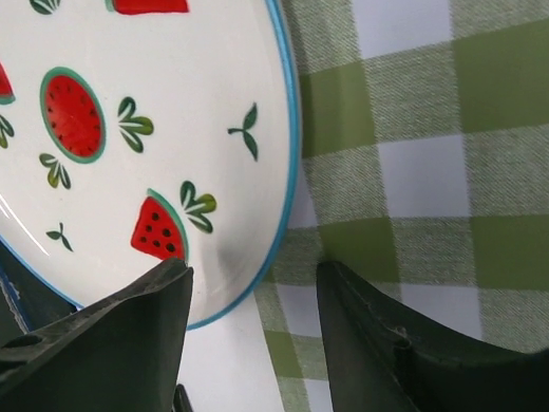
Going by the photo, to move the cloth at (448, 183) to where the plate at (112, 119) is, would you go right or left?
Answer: Left
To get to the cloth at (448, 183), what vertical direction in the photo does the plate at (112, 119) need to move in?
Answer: Down
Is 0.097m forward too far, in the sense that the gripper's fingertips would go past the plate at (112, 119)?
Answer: Yes
